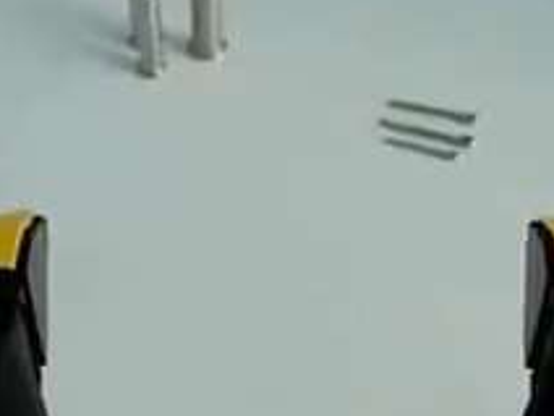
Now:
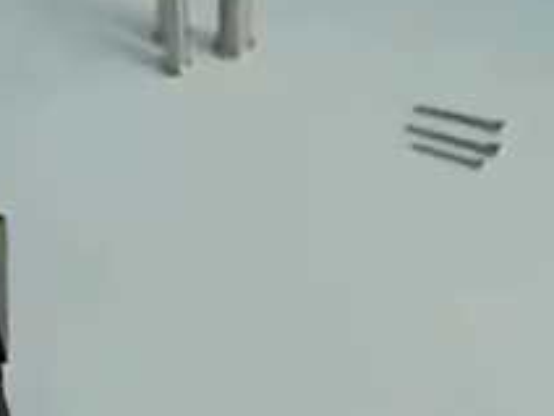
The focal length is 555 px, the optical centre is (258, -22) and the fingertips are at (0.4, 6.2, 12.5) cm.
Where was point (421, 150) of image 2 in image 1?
[394, 145]
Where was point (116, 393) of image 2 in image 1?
[101, 393]
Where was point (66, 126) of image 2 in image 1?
[45, 133]
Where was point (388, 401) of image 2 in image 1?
[362, 395]
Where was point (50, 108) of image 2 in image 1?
[30, 115]
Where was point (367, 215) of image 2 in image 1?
[340, 211]
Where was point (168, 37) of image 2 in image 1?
[142, 41]
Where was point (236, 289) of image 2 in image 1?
[213, 286]
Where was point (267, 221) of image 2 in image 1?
[243, 219]
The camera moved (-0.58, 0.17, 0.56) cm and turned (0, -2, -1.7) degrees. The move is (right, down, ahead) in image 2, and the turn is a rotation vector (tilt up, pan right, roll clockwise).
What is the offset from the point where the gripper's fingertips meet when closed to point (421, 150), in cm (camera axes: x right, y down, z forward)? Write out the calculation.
Match in image 1: (394, 145)
Lens distortion: too large to triangulate
Depth ≈ 26.7 cm
Right of the camera ≈ 8.4 cm
Down from the camera ≈ 8.9 cm
Offset = (right, down, depth) - fingertips = (8.4, 8.9, 26.7) - (0.4, 6.2, 12.5) = (8.0, 2.7, 14.2) cm
Would closing now pinch that exact spot? no
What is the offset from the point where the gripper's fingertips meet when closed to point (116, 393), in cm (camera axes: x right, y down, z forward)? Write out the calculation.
Match in image 1: (101, 393)
Lens distortion: too large to triangulate
Depth ≈ 14.1 cm
Right of the camera ≈ -4.7 cm
Down from the camera ≈ 13.7 cm
Offset = (right, down, depth) - fingertips = (-4.7, 13.7, 14.1) - (0.4, 6.2, 12.5) = (-5.1, 7.5, 1.6) cm
Would closing now pinch that exact spot? no
